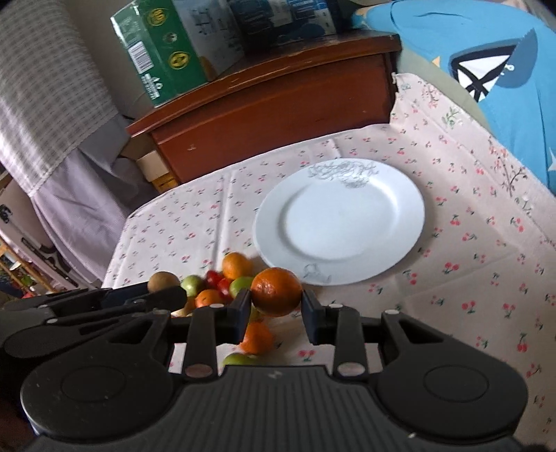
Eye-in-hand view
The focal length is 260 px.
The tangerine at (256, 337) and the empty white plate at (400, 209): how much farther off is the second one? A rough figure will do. 0.06 m
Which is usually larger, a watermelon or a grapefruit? A watermelon is usually larger than a grapefruit.
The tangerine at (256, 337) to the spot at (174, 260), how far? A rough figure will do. 0.20 m
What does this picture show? A robot gripper holds a round orange item above a table with a white plate and a pile of small, colorful, fruit-like items.
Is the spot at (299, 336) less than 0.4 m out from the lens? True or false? true
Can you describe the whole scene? A black gripper reaches over a table covered with a white cloth that has a small floral pattern, holding a round orange object. An empty white plate lies on the cloth beside a cluster of red, orange and green fruit-like items. Behind them are a brown wooden piece of furniture with boxes on top, gray fabric on the left and a bright blue cartoon-like design on the right.
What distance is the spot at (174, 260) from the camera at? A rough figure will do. 0.36 m
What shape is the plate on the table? The plate is round.
